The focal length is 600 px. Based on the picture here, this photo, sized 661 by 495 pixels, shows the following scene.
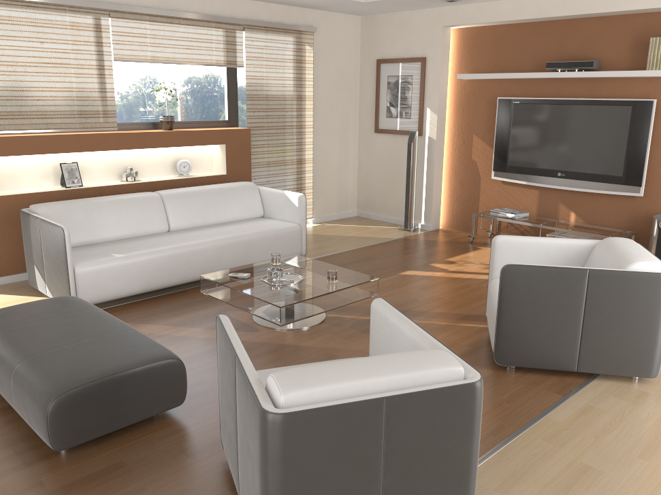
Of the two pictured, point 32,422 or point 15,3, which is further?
point 15,3

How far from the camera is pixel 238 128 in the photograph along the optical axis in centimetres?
639

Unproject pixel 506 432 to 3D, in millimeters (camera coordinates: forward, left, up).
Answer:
(2877, -838, -885)

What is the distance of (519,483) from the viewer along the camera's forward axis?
2.50 m

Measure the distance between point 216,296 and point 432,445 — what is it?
2.56m

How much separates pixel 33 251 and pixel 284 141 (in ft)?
10.4

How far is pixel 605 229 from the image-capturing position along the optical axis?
5.77 metres

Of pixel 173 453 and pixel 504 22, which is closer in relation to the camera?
pixel 173 453

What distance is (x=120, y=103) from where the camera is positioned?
19.1 ft

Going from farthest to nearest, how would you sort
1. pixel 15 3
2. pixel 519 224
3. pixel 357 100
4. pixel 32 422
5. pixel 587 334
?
pixel 357 100, pixel 519 224, pixel 15 3, pixel 587 334, pixel 32 422

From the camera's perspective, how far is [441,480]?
1.99 metres

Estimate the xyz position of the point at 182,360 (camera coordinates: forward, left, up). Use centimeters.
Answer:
(363, 89, -68)

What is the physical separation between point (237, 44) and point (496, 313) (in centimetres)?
421

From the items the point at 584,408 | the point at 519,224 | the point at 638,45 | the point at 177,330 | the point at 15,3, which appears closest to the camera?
the point at 584,408

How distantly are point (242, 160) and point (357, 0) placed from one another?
6.74 feet

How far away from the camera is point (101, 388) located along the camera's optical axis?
2.66 m

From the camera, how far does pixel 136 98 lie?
19.4 ft

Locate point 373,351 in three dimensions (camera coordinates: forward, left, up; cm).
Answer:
(277, -20, -48)

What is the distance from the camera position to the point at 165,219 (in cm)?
529

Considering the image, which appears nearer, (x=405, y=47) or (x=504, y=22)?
(x=504, y=22)

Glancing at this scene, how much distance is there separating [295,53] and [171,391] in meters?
4.89

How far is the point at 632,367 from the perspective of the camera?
11.0 feet

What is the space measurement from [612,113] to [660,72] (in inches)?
21.9
